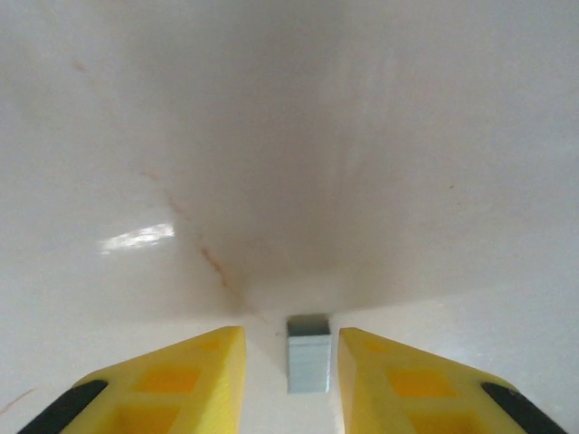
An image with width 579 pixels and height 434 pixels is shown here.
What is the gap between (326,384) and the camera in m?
0.115

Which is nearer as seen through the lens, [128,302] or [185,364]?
[185,364]

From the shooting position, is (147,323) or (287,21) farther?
(147,323)

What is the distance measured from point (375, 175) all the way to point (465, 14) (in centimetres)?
3.6

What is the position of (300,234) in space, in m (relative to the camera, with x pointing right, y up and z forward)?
(0.003, -0.004, 0.090)

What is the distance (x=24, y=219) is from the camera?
0.084 m

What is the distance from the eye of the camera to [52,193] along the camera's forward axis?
0.081 meters

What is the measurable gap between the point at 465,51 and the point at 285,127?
0.130 feet

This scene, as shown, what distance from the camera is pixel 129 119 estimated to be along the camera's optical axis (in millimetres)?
74

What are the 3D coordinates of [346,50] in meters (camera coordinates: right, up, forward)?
(0.012, 0.033, 0.070)

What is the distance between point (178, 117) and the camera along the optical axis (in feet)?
0.245

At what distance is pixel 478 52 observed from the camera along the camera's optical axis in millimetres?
72

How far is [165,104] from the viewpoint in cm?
7.3

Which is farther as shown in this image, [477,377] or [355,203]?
[355,203]

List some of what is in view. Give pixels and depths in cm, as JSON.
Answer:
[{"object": "pale table", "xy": [271, 136], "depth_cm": 7.8}]

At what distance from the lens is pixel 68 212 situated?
0.274ft

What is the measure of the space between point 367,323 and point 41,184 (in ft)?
0.303

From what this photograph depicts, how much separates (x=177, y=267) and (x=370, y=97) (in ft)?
0.205
